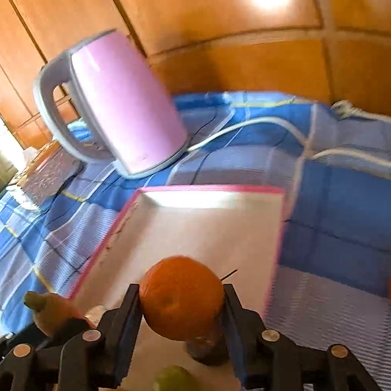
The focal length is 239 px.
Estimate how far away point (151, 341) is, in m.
0.193
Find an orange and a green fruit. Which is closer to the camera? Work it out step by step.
Orange: at (183, 297), depth: about 9.6 cm
Green fruit: at (175, 385), depth: about 13.6 cm
Depths: 9.6 < 13.6
Closer: orange
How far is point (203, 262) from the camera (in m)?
0.230
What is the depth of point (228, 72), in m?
0.377
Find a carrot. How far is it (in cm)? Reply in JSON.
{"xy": [49, 308], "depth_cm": 12.5}
